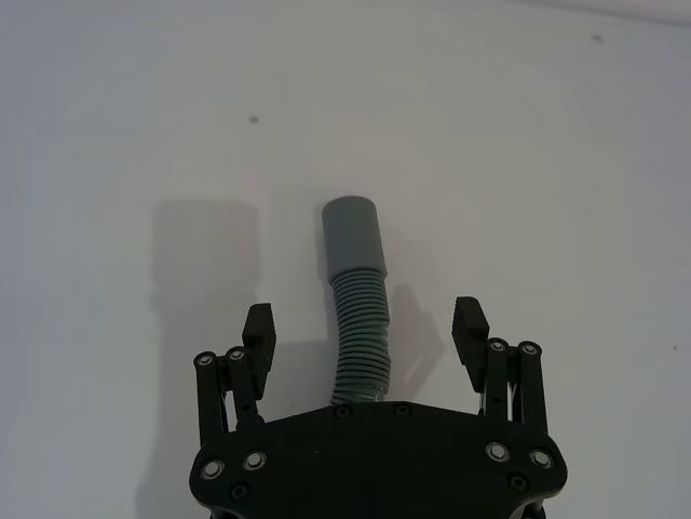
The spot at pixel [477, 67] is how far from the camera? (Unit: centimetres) approx. 26.8 centimetres
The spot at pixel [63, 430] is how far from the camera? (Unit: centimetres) approx. 17.2 centimetres
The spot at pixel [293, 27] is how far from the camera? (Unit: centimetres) approx. 26.1 centimetres
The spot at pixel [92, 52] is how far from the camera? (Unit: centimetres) approx. 24.0 centimetres
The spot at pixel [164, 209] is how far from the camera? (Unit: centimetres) approx. 21.5 centimetres
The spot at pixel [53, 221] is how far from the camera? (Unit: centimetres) approx. 20.3 centimetres
